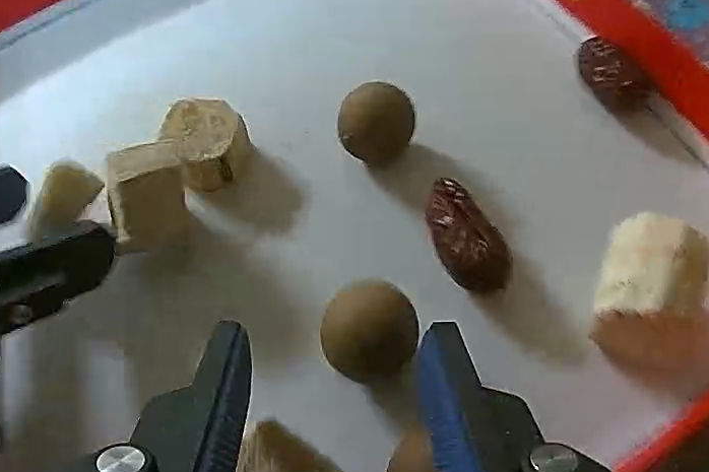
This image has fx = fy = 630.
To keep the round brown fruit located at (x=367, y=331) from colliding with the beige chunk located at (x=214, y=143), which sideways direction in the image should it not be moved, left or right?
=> left
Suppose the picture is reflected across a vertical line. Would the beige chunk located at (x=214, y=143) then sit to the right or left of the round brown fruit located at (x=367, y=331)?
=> right
